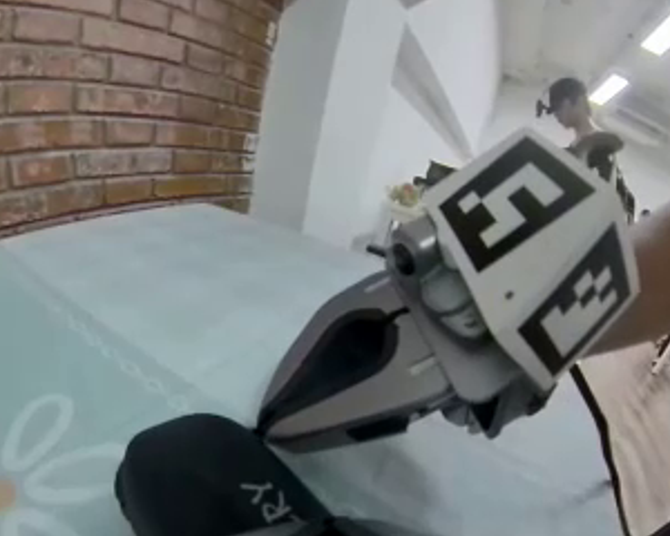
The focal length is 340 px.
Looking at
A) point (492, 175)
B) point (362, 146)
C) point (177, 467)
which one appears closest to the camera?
point (177, 467)

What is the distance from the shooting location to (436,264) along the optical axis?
6.10 inches

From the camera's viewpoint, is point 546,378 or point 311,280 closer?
point 546,378

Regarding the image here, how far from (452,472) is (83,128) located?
742 mm

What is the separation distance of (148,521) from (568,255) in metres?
0.19

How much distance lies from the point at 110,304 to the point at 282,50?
2.854 feet

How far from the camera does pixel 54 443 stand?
0.14 metres

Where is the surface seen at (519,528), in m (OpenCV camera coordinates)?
(0.127, 0.164, 0.163)

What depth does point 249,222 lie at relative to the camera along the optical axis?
2.272ft

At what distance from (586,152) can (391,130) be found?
1.49 m

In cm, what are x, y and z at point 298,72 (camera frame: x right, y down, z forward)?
(-9.2, -53.1, 88.6)

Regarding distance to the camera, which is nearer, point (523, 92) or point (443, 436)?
point (443, 436)

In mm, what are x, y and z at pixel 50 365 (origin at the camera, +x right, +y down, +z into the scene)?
(-215, 61, 197)

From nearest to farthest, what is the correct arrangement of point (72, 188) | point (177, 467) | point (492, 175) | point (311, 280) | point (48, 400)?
point (177, 467) → point (492, 175) → point (48, 400) → point (311, 280) → point (72, 188)

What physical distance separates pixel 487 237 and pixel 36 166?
0.67 m

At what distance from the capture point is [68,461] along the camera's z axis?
0.13m

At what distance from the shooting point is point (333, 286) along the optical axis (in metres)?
0.46

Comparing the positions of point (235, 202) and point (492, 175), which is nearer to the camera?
point (492, 175)

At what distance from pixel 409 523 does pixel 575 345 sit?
132mm

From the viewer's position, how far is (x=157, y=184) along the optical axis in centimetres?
71.0

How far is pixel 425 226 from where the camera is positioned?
0.16 meters

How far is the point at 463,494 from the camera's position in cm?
18.2

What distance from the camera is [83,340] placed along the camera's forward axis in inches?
9.19
